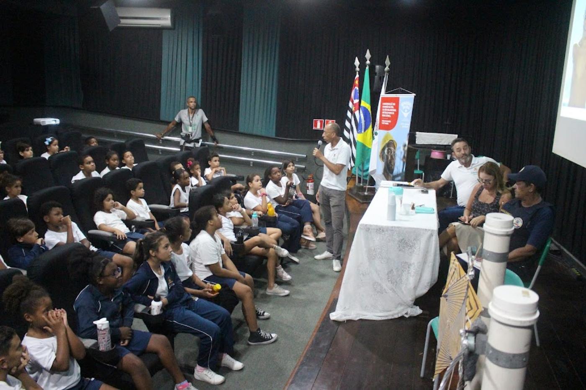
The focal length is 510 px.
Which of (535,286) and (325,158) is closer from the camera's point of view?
(535,286)

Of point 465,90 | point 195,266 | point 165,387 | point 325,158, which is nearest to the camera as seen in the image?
point 165,387

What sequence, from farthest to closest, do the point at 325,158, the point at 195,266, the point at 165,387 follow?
the point at 325,158 → the point at 195,266 → the point at 165,387

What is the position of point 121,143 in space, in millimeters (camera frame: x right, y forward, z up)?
(-2283, 6742, 686)

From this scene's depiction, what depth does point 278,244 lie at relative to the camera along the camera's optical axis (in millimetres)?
4789

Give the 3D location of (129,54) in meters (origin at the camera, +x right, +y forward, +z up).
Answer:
(-2.77, 8.59, 2.38)

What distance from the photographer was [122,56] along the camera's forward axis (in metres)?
8.65

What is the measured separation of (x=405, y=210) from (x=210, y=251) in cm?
137

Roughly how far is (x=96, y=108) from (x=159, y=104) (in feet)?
4.45

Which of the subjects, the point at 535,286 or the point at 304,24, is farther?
the point at 304,24

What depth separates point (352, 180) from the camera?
7.23 meters

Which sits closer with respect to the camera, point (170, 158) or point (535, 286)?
point (535, 286)

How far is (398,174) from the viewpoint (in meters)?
6.23

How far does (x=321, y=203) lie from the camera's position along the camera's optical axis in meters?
4.99

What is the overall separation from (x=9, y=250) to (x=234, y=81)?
5.39 m

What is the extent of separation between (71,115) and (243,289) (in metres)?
7.26

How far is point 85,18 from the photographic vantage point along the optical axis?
879 cm

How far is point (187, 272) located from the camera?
3.30 meters

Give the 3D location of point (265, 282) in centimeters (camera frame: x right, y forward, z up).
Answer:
(-24, 451, -78)

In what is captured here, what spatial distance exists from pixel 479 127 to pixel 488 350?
669 cm

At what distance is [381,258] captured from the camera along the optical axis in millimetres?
3184

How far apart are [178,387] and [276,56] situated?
5.93 metres

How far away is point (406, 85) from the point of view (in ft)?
24.9
